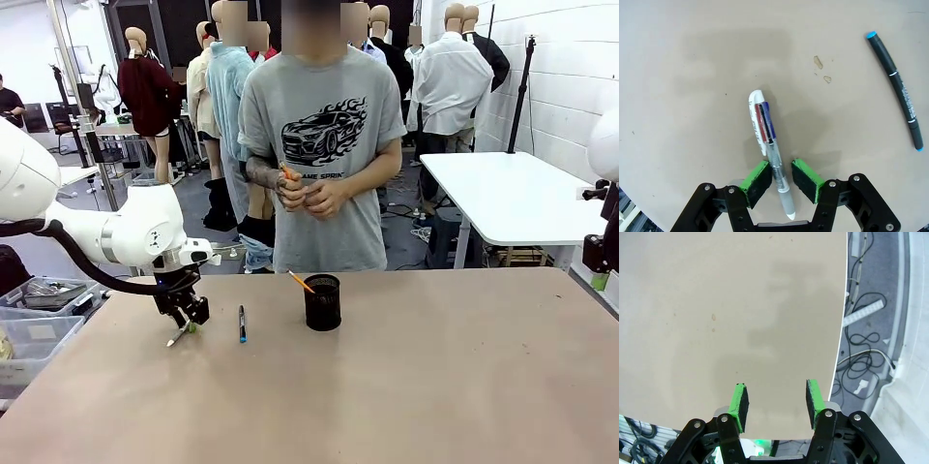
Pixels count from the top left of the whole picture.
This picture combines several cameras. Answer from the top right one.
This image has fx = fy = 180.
At what distance from the camera does point (754,107) appear?
12.5 cm

The white pen at (764,126) — depth?
12.8 cm

Is point (889,102) or is point (843,208) the farther one from the camera?
Point (843,208)

Depth to point (701,62), please.
12.0 cm

Is it more than 9 cm from the camera to point (650,112)?
Yes

How far back from the lens is point (814,12)?
10.6 cm

